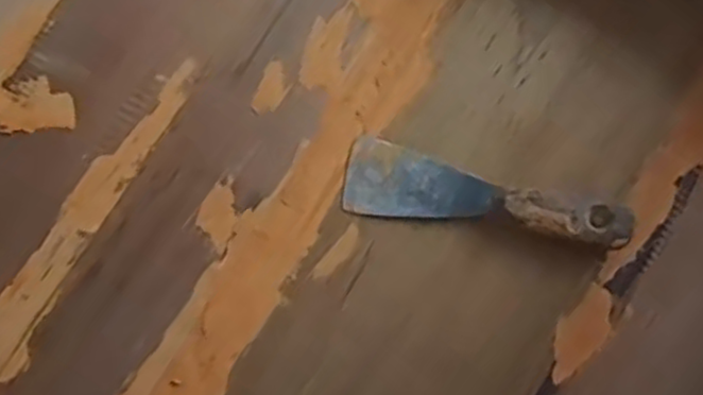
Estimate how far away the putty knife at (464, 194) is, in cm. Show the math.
Edges: (346, 168), (630, 239)
Real span parallel to the image plane ≈ 16.9 cm
Span in the image = √((630 - 346)² + (239 - 168)²) = 293 px
Focal length ≈ 750 px
Distance from the camera = focal length × real span / span in the image = 750 × 16.9 / 293 = 43.3 cm
